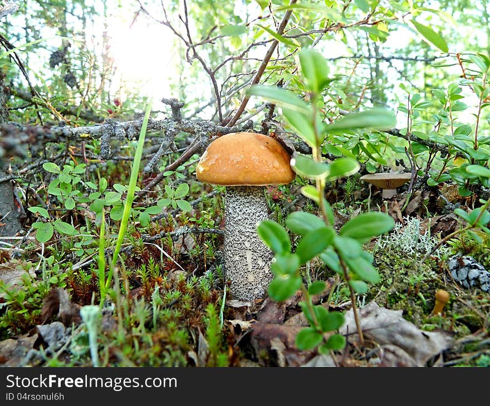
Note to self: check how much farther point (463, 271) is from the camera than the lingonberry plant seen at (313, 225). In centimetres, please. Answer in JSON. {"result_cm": 7.2}
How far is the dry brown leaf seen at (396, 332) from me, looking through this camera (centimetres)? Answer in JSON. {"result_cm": 22.7}
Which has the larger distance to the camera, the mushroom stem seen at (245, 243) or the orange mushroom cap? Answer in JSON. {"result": "mushroom stem"}
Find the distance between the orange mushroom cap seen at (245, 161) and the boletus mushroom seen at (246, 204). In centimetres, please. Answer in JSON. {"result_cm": 5.3}
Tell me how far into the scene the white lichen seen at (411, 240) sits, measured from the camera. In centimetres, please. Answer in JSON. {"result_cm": 30.5}
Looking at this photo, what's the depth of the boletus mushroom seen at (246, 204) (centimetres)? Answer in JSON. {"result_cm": 31.8}
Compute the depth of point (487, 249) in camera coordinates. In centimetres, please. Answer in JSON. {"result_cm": 28.0}
